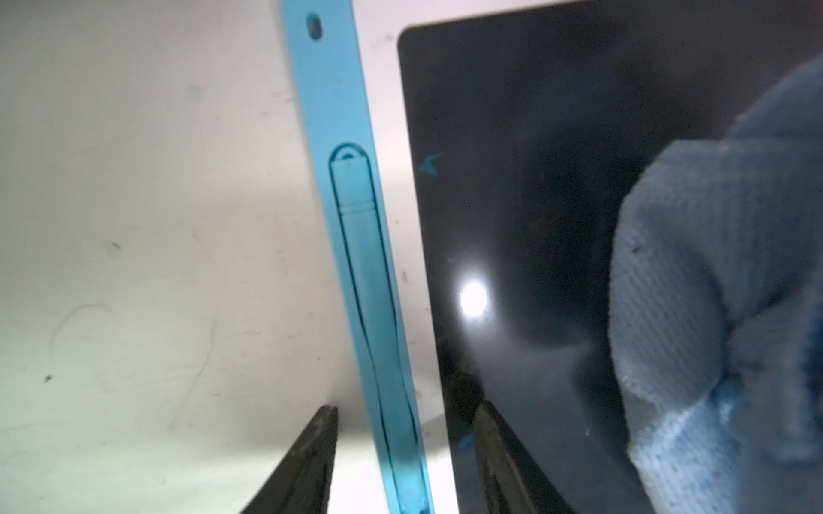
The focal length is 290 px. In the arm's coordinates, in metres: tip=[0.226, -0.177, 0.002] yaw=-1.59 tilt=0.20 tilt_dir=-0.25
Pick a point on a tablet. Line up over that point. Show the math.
Tablet: pixel (498, 115)
Spot straight below the gripper: (406, 416)
Offset right in the image: about 0.022 m
Offset up in the image: about 0.085 m
Image right, in the arm's axes = (cos(yaw), sin(yaw)) = (cos(-1.59), sin(-1.59)) = (-0.019, -1.000)
Image up, in the arm's axes = (-sin(yaw), cos(yaw)) = (1.000, -0.019)
Move = offset right * image right + offset up * image up = 0.022 * (-0.019, -1.000) + 0.085 * (1.000, -0.019) = (0.085, -0.024) m
New position = tip + move = (0.226, -0.177) + (0.085, -0.024) = (0.311, -0.201) m
Length of the move = sqrt(0.085^2 + (-0.024)^2) = 0.088 m
Already lined up (within 0.02 m)? 0.088 >= 0.02, so no
